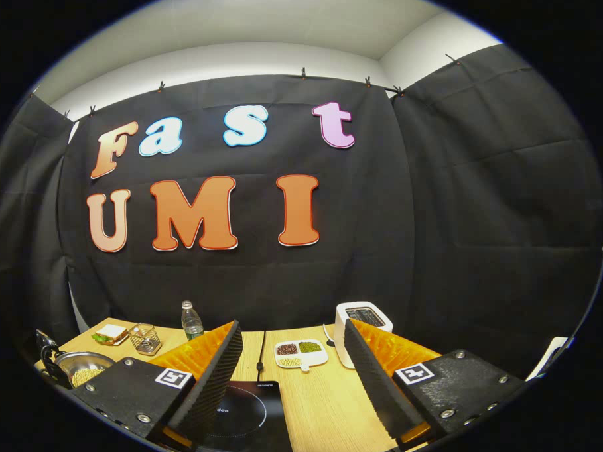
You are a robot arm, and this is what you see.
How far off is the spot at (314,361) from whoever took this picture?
about 18.7 inches
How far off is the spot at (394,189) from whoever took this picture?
about 35.2 inches
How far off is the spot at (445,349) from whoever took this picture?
about 25.3 inches
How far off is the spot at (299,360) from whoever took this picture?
about 19.1 inches
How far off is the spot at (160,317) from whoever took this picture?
about 27.1 inches
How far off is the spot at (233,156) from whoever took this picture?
about 29.8 inches
